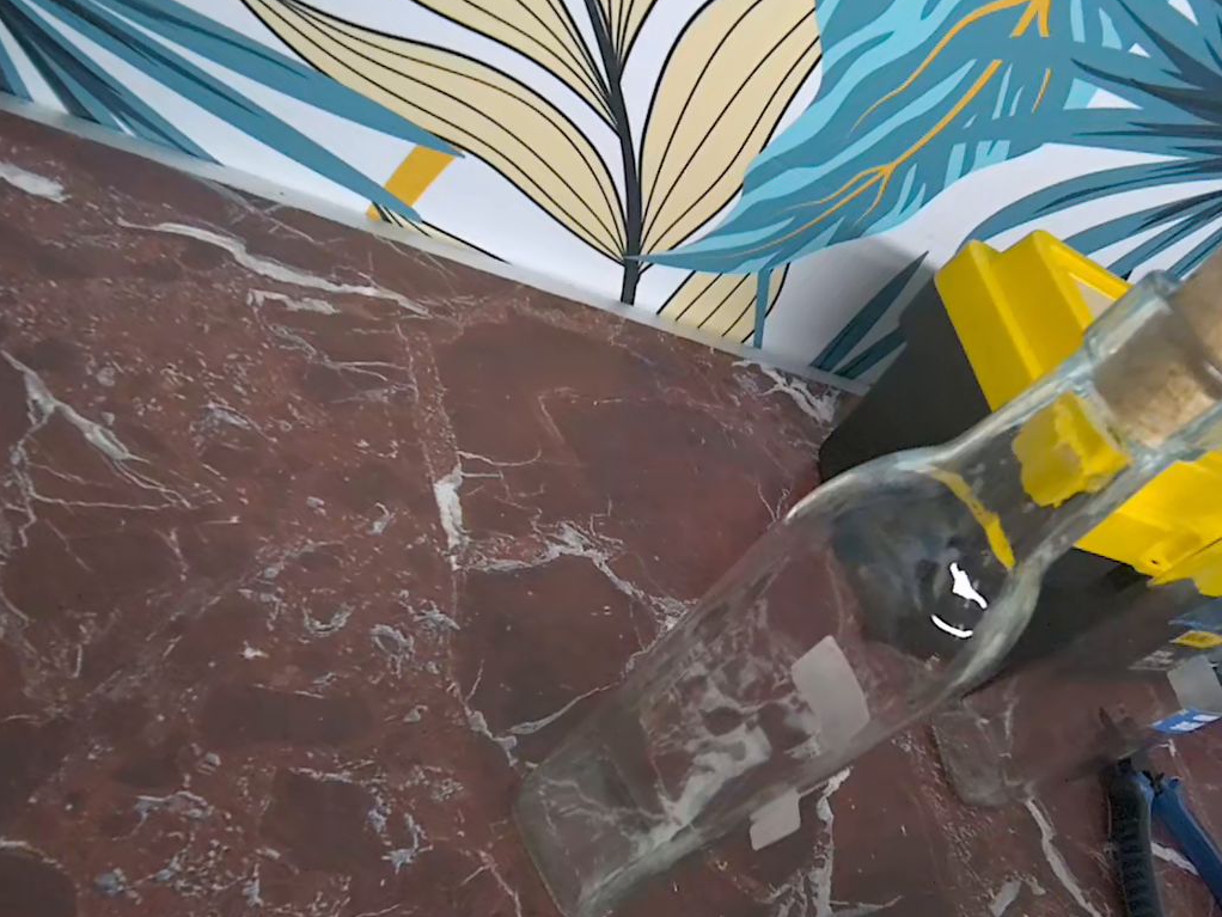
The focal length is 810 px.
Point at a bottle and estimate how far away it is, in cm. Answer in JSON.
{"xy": [873, 603], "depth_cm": 17.6}
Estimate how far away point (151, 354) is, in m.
0.324
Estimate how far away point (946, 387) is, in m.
0.427
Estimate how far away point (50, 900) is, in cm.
22.4
